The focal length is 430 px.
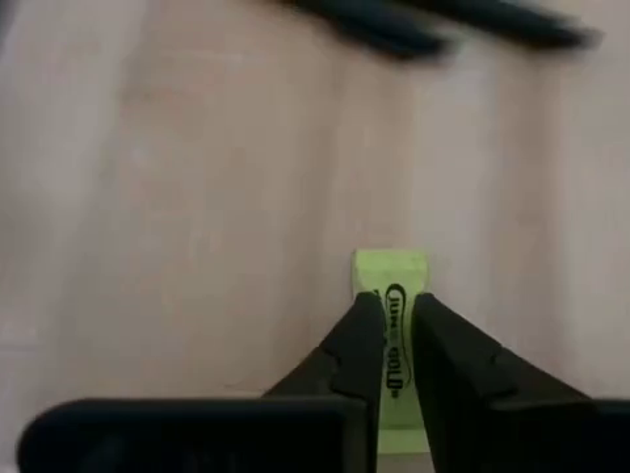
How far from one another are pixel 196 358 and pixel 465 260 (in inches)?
2.81

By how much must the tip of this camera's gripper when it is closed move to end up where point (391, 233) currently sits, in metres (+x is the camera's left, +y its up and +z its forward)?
(0.000, 0.020, 0.003)

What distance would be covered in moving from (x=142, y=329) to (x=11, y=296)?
3.1cm

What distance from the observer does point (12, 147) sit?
0.373 feet

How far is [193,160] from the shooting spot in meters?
0.114

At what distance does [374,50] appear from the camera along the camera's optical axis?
12.4 centimetres

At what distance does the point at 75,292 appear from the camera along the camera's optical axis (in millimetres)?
105

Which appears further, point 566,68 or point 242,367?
point 566,68

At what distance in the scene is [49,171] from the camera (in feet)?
0.369

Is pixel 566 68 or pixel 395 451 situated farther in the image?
pixel 566 68

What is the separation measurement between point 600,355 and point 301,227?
0.085 meters

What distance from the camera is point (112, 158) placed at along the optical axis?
0.114 metres

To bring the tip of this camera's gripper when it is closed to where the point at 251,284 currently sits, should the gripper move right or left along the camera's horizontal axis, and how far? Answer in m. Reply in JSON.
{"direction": "left", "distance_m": 0.036}

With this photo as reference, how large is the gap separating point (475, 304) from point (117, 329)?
8.8 cm

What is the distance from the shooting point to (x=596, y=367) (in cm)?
10.3

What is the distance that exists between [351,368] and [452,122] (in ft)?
0.271

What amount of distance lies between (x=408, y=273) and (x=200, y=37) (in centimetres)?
8.9

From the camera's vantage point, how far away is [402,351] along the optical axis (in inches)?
3.76

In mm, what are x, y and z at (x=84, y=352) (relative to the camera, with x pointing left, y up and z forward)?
(53, -27, 102)

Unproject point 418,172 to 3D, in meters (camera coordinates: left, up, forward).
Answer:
(-0.029, 0.018, 0.115)

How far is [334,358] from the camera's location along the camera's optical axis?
70 mm

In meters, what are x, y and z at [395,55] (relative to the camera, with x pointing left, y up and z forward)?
(-0.024, 0.054, 0.124)

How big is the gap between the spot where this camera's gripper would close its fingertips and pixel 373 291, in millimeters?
11

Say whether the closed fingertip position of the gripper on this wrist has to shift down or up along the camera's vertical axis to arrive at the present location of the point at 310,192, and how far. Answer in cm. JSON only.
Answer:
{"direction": "up", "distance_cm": 3.0}
